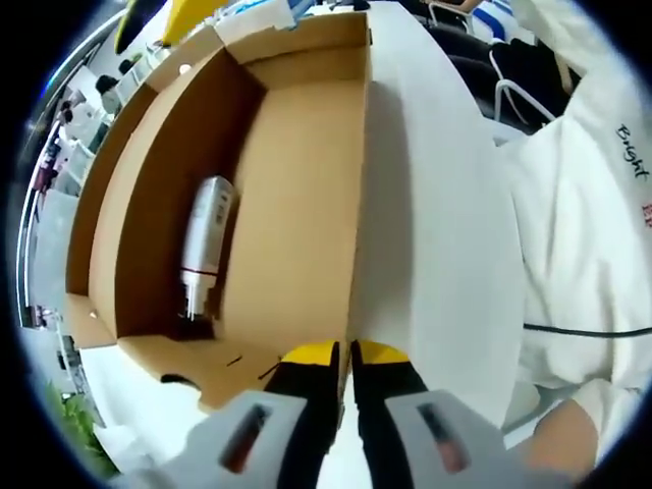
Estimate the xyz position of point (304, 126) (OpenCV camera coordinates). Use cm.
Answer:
(-3.4, -12.1, 18.8)

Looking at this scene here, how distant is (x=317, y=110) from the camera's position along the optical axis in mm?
192

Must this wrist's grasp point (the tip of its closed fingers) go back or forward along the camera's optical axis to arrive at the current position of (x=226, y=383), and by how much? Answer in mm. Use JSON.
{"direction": "back", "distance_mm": 39}

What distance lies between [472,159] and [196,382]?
0.274m

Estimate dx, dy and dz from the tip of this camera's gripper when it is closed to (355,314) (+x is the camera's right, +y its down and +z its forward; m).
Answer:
(0.015, -0.001, 0.029)

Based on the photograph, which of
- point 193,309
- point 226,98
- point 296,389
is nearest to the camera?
point 296,389

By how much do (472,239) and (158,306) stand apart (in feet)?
0.868

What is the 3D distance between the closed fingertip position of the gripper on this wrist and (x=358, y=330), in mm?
33

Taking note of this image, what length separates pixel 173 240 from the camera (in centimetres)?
14.1

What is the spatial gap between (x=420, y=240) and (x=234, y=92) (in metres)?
0.254

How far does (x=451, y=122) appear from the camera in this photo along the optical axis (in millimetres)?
180

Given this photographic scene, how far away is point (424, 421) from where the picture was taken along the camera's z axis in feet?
0.145

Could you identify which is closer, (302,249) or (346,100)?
(302,249)

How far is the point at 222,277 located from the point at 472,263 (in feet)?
0.687

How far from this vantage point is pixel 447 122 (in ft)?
0.591

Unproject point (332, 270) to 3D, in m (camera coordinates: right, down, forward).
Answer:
(-0.004, 0.017, 0.158)

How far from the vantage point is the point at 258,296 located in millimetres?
159

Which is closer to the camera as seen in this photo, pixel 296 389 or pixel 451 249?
pixel 296 389

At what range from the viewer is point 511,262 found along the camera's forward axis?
0.144 metres

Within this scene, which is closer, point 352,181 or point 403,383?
point 403,383

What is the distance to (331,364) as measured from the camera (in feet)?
0.266

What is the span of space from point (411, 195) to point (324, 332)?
129mm

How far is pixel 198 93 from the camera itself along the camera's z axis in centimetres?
13.5

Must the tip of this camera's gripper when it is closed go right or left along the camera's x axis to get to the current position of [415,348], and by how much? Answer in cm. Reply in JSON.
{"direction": "right", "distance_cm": 6.1}

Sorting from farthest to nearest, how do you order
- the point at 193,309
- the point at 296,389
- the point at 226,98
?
the point at 226,98 → the point at 193,309 → the point at 296,389

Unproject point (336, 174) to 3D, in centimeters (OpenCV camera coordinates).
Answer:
(-0.1, -6.1, 17.3)

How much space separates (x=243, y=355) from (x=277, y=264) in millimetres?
76
